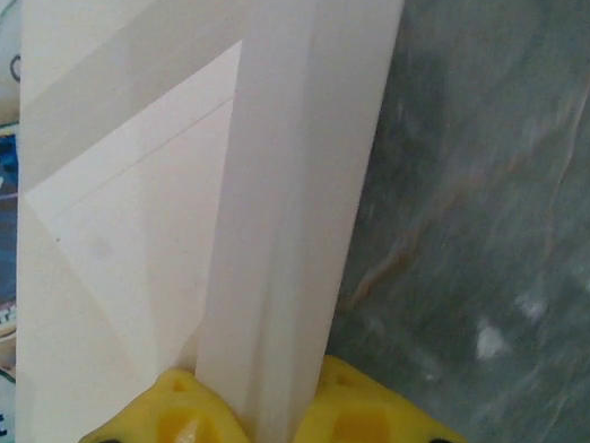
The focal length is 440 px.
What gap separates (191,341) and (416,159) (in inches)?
2.42

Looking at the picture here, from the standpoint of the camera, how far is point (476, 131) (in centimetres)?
8.4

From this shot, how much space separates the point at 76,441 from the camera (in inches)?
4.17

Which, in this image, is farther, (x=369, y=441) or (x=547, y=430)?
(x=547, y=430)

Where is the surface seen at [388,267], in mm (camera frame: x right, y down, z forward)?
(19, 10, 93)

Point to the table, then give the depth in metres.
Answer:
(495, 183), 0.086 metres

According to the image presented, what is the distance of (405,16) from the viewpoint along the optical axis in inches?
3.22

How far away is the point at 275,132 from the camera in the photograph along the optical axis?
6.9 centimetres

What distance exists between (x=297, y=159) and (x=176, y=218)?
36 mm

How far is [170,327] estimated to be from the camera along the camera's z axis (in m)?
0.10

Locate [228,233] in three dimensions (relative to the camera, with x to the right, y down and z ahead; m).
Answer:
(-0.011, 0.002, 0.075)

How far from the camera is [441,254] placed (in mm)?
91

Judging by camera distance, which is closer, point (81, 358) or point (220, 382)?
point (220, 382)

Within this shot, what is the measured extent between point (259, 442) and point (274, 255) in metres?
0.03

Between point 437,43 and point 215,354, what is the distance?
2.75 inches

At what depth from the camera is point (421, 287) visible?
0.09m

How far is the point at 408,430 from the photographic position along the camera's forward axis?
0.07 metres
